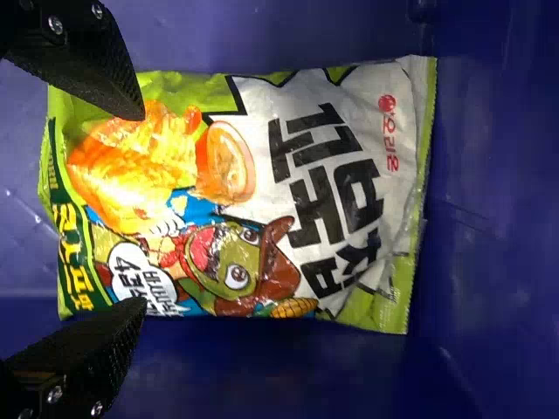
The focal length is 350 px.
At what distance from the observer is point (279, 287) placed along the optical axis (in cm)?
19.0

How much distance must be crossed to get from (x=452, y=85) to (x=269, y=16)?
4.68 inches

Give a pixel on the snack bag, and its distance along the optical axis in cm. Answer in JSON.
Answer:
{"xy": [336, 192], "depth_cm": 18.7}

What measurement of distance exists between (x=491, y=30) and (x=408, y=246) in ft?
0.40

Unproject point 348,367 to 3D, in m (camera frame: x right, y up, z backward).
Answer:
(0.035, -0.088, -0.187)

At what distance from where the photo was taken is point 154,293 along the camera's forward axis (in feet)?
0.63

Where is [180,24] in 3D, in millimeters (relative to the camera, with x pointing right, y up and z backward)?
(-66, 117, -217)

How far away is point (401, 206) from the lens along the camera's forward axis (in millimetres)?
199

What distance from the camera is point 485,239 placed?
161mm

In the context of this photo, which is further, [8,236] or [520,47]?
[8,236]

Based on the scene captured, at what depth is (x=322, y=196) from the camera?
0.611 ft

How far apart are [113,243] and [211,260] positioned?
55mm

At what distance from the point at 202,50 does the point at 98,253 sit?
0.459 ft

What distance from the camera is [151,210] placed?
0.600 ft

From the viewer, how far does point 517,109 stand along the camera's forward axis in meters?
0.14

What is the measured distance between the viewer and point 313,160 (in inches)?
7.32

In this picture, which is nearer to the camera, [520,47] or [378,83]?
[520,47]
